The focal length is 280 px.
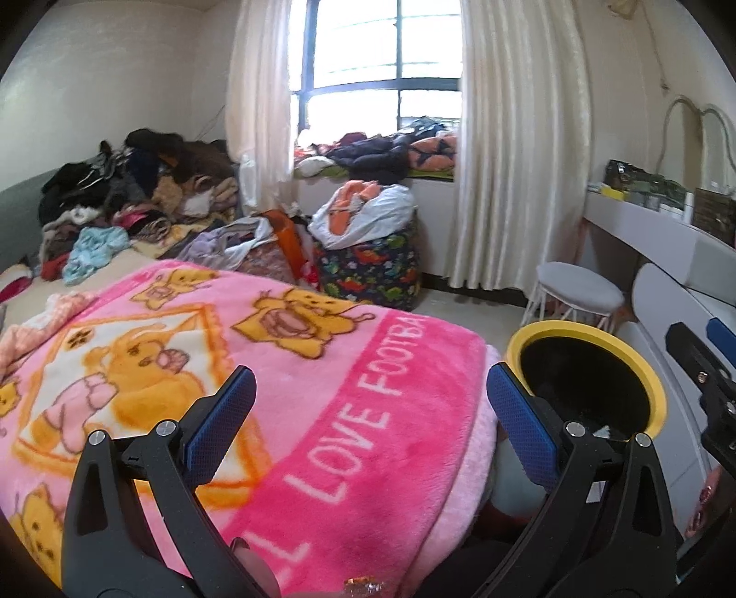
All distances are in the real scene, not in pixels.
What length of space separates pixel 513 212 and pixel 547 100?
619 millimetres

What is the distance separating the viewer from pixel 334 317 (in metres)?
0.453

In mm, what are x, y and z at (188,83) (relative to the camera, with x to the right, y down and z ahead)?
(-1655, -1926, 1675)

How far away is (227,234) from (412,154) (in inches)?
42.51

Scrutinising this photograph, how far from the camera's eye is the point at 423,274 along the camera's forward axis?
164.2 cm

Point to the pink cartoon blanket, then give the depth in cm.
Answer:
(322, 391), 30.9 cm

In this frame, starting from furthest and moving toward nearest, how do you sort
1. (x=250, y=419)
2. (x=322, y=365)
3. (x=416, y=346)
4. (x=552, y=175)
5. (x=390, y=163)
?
1. (x=390, y=163)
2. (x=552, y=175)
3. (x=416, y=346)
4. (x=322, y=365)
5. (x=250, y=419)

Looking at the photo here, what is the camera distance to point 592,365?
0.361m

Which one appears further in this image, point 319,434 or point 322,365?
point 322,365

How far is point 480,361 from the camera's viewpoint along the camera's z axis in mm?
371

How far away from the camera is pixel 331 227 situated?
1.236 m

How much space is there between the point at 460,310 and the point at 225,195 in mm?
1587

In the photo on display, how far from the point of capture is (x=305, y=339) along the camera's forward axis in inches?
15.62

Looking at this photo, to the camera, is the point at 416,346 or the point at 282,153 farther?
the point at 282,153

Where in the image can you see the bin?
(653, 391)

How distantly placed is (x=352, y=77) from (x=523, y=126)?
1.701 metres

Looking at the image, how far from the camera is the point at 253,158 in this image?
5.278 feet

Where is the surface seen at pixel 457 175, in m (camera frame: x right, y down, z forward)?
(0.430, -0.557, 1.229)

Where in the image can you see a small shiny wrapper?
(364, 583)

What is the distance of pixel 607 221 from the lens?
32.62 inches
